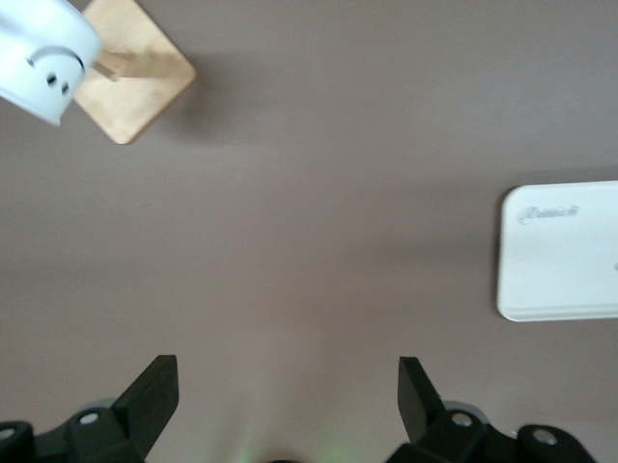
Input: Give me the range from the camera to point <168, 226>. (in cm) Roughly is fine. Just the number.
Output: 59
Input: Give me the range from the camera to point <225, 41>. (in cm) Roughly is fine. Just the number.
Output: 53
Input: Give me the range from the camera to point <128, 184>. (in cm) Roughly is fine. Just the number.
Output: 57
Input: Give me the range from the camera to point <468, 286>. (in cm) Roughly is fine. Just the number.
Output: 60
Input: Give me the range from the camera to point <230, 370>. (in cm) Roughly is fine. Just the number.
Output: 64
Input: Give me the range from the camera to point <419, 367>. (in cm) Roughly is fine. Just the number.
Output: 14
